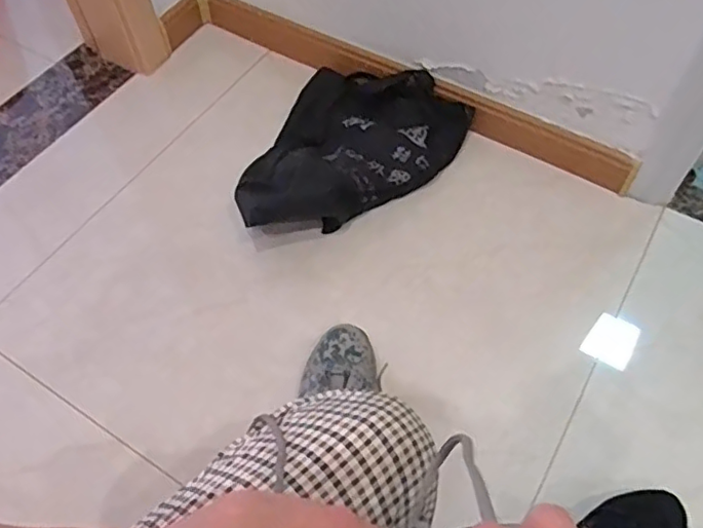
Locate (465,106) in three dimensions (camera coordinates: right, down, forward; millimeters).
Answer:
(197, -273, 1051)

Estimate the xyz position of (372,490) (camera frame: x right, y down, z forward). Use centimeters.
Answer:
(1.3, 14.5, 38.9)

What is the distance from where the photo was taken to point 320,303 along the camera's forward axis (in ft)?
3.057

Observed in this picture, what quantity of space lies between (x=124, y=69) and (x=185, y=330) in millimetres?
618

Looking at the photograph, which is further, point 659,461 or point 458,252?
point 458,252

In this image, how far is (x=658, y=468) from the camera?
30.39 inches

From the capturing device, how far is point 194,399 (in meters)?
0.871

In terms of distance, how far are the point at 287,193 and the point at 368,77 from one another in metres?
0.336

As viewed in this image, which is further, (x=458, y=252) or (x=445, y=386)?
(x=458, y=252)

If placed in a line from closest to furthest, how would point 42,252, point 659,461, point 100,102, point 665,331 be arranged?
1. point 659,461
2. point 665,331
3. point 42,252
4. point 100,102

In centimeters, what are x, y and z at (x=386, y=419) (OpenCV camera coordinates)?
(2.4, 10.7, 41.8)

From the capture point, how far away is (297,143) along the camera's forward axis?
1.043 metres

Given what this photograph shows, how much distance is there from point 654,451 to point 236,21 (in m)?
1.085

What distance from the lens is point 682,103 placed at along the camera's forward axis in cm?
87.4

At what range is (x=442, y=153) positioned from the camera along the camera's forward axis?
1034mm

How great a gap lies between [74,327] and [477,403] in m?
0.609

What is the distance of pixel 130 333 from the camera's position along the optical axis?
92.0cm

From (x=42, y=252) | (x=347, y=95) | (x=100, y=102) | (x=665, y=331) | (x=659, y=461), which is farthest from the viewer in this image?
(x=100, y=102)

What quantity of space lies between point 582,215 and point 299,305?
1.600ft

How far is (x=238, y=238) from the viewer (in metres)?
0.990

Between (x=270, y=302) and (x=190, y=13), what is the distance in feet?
2.284

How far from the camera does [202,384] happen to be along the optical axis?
34.63 inches

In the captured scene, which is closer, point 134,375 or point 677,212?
point 134,375
